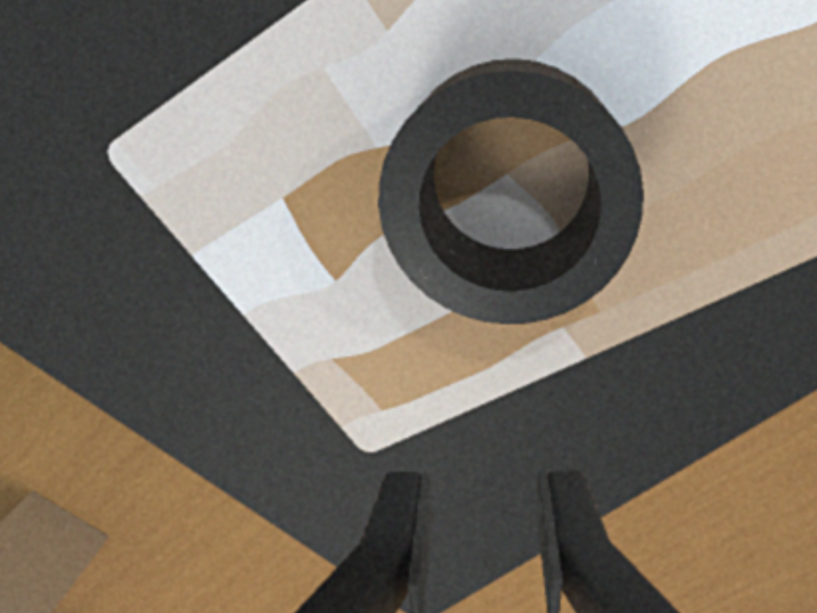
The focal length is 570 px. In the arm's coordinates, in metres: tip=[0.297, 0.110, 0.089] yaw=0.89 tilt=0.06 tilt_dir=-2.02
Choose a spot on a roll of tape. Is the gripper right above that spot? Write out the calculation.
Roll of tape: pixel (525, 269)
Spot straight below the gripper: (504, 198)
Error right in the picture ≈ 0.011 m
Error up in the picture ≈ -0.026 m
Picture right, in the arm's axes = (cos(yaw), sin(yaw)) = (cos(0.89), sin(0.89)) = (0.629, 0.777)
Picture up, in the arm's axes = (-sin(yaw), cos(yaw)) = (-0.777, 0.629)
Move = error right × picture right + error up × picture up = 0.011 × (0.629, 0.777) + (-0.026) × (-0.777, 0.629) = (0.027, -0.008) m
New position = tip + move = (0.297, 0.110) + (0.027, -0.008) = (0.324, 0.102) m
Distance to move = √(0.027² + (-0.008)²) = 0.028 m
Lined up (within 0.02 m)? 0.028 ≥ 0.02, so no
